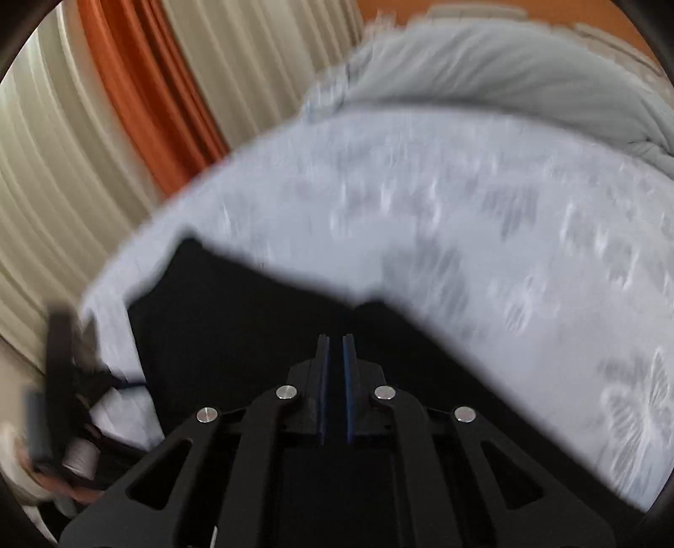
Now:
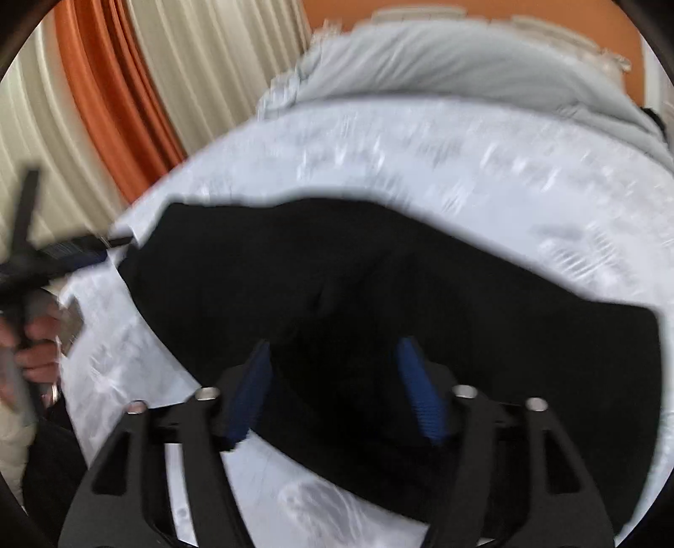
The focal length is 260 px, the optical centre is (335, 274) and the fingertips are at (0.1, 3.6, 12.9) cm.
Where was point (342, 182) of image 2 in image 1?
[386, 244]
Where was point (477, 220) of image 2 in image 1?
[543, 351]
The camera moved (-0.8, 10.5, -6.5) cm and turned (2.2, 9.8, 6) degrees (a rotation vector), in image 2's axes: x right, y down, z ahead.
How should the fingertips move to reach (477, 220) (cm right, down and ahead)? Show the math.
Same point in image 1: (543, 351)
Lens distortion: too large to triangulate
Depth ≈ 23.8 cm
Right of the camera ≈ 14.8 cm
Down from the camera ≈ -5.6 cm
From the fingertips = (right, down, depth) - fingertips = (14.8, -5.6, 23.8) - (0.1, 3.6, 12.9) = (14.7, -9.2, 10.9) cm
If I closed now, would that point be between the fingertips? no
